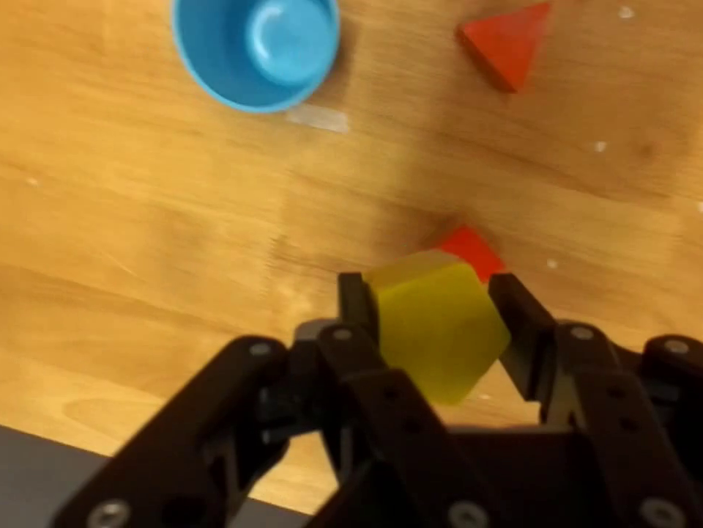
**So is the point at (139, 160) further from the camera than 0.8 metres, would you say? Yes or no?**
no

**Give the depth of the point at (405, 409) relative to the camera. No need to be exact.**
Roughly 9 centimetres from the viewpoint.

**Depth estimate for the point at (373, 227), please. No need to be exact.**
Its depth is about 37 centimetres.

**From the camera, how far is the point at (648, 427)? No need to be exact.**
About 9 centimetres.

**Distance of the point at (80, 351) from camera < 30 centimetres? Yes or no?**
no

